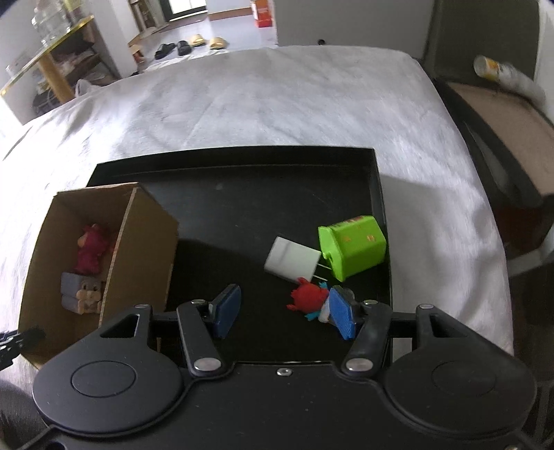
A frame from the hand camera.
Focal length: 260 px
What is the true 3D distance from the green block @ 353,245 to the box @ 135,274? (Unit: mm)
=> 190 millimetres.
open gripper how much for the green block @ 353,245? (Unit: mm)
=> 58 millimetres.
Next: the green block @ 353,245 or the black tray @ 233,199, which is closer to the camera?
=> The green block.
